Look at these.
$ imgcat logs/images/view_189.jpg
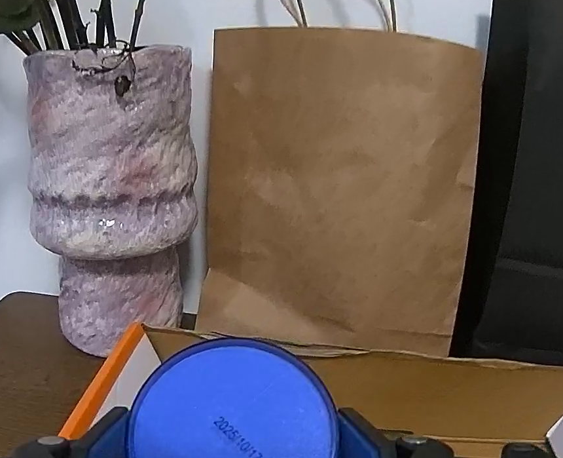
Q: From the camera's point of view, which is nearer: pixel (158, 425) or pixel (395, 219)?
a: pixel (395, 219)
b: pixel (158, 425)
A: b
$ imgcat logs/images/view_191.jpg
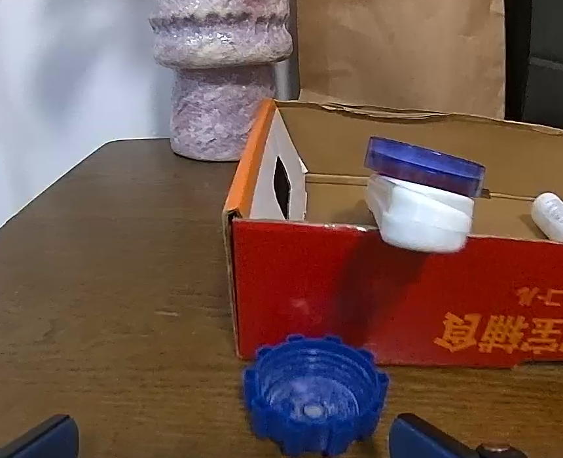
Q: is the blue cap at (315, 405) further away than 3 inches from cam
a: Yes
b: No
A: a
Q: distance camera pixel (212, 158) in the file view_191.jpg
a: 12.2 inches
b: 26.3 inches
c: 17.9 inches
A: c
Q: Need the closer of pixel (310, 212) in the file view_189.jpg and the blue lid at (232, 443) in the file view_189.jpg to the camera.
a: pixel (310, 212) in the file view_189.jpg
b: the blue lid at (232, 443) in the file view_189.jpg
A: b
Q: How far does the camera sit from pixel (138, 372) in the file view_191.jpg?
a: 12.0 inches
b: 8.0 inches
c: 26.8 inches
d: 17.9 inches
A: b
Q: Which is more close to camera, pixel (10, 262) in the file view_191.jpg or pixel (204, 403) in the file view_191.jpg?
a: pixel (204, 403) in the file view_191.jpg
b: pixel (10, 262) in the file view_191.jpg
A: a
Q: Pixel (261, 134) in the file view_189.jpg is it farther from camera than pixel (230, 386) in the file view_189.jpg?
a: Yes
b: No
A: a
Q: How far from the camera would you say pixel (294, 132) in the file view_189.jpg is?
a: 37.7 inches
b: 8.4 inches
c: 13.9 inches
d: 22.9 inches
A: c
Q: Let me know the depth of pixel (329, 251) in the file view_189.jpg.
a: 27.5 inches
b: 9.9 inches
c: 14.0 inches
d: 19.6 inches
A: c
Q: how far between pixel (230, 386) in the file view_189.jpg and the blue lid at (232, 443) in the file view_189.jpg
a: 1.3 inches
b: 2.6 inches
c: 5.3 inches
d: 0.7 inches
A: d
